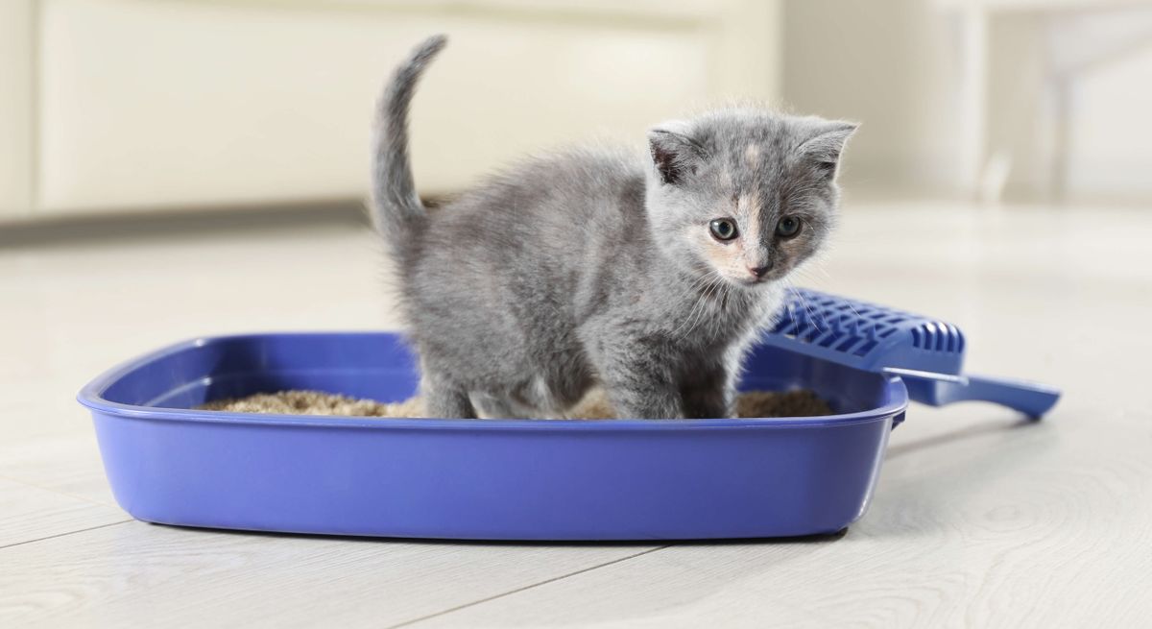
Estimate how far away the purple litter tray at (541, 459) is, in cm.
108.9
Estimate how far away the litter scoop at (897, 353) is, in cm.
124.3
